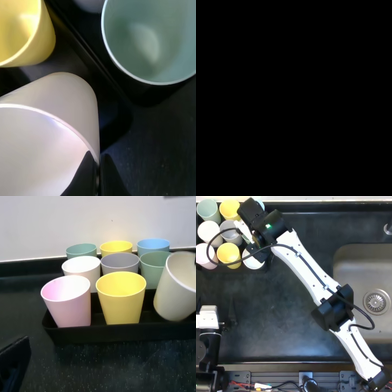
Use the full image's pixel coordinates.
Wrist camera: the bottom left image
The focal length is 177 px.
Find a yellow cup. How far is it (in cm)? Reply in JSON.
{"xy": [121, 298], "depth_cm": 24.6}
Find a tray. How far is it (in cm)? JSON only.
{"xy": [125, 330], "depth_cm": 26.7}
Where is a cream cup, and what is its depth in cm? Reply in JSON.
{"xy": [187, 288], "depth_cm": 21.9}
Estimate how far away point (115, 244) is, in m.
0.433
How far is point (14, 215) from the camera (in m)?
0.437
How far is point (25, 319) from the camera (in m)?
0.359
